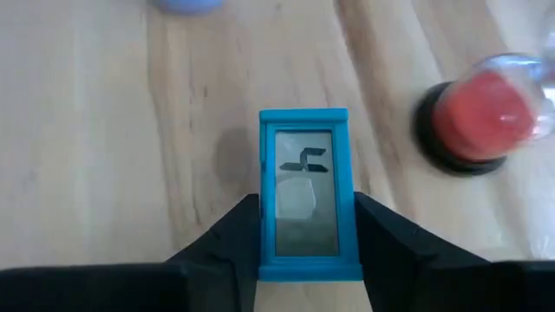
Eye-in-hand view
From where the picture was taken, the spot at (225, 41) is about 14.5 cm away.
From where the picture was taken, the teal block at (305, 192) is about 10.2 cm away.
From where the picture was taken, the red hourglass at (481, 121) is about 10.4 cm away.
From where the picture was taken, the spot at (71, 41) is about 14.0 cm away.
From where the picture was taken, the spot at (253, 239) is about 7.9 cm away.
